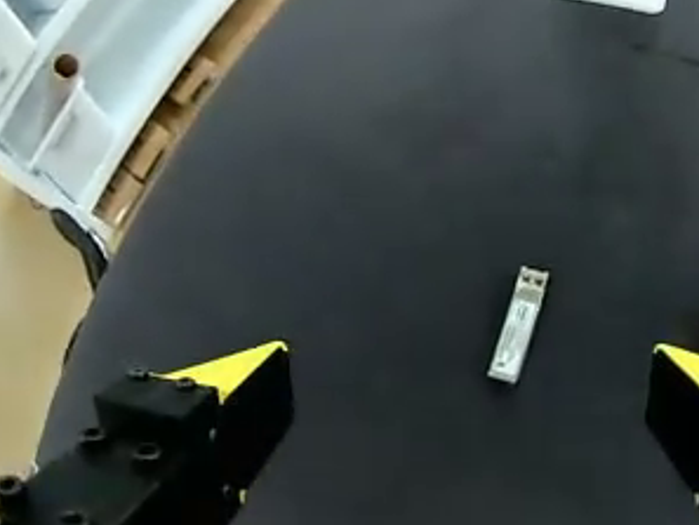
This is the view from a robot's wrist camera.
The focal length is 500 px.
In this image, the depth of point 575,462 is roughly 197 millimeters.
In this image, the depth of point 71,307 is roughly 1497 millimeters.
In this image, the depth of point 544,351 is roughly 219 millimeters.
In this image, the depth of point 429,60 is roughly 302 millimeters.
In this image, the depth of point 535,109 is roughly 261 millimeters.
